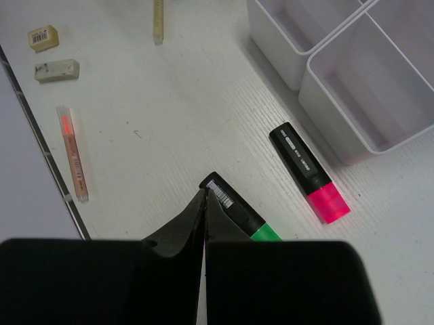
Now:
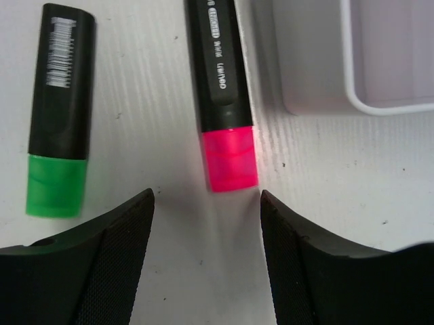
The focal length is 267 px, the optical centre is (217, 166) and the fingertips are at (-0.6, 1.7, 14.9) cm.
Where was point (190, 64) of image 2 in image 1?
[285, 165]
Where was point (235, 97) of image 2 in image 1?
[316, 171]
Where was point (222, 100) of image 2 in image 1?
[311, 175]
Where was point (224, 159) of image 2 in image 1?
[325, 205]
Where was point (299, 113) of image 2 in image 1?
[352, 163]
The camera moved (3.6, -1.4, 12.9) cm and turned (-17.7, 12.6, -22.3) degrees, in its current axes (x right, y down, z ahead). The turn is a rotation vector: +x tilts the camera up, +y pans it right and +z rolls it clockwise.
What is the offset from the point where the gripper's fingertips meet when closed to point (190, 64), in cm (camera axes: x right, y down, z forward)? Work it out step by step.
Match in image 1: (285, 165)
Lens distortion: small
Without the rotation = (285, 165) rotated by (17.7, -12.6, 22.3) degrees = (239, 98)
Shift in x = 239 - 190 = 49 px
Pixels from centre = 239 - 217 = 22 px
Depth = (focal length · move right - pixels from centre · move ahead) / shift = (267 · 3.6 - 22 · 12.9) / 49 = (961.2 - 283.8) / 49 = 677.4 / 49 = 13.8 cm
Right of the camera = (x - centre x) · depth / focal length = (190 - 217) · 13.8 / 267 = -1.4 cm
Down from the camera = (y - centre y) · depth / focal length = (64 - 166) · 13.8 / 267 = -5.3 cm
From the fingertips = (right, down, depth) - fingertips = (-1.4, -5.3, 13.8) - (-0.6, 1.7, 14.9) = (-0.8, -7.0, -1.1) cm
Would closing now pinch that exact spot? no
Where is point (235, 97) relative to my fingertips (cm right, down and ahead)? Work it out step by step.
Match in image 1: (316, 171)
Lens distortion: small
Without the rotation = (316, 171) rotated by (17.7, -12.6, 22.3) degrees = (263, 116)
Shift in x = 263 - 235 = 28 px
Pixels from centre = 263 - 217 = 46 px
Depth = (focal length · move right - pixels from centre · move ahead) / shift = (267 · 3.6 - 46 · 12.9) / 28 = (961.2 - 593.4) / 28 = 367.8 / 28 = 13.1 cm
Right of the camera = (x - centre x) · depth / focal length = (235 - 217) · 13.1 / 267 = 0.9 cm
Down from the camera = (y - centre y) · depth / focal length = (97 - 166) · 13.1 / 267 = -3.4 cm
From the fingertips = (right, down, depth) - fingertips = (0.9, -3.4, 13.1) - (-0.6, 1.7, 14.9) = (1.5, -5.1, -1.8) cm
Would closing now pinch that exact spot? no
